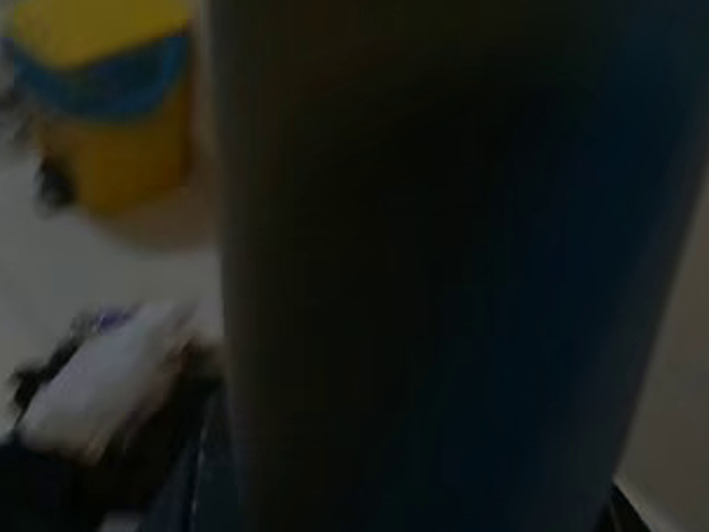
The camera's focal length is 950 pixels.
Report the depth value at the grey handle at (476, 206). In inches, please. The camera is 2.2 in from the grey handle at (476, 206).
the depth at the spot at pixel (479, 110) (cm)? Close to 5.2 cm.
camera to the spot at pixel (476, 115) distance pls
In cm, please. Somewhere near 5.2 cm.
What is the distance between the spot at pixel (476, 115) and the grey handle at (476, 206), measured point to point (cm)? About 0.6 cm.
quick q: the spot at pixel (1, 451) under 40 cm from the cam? No.
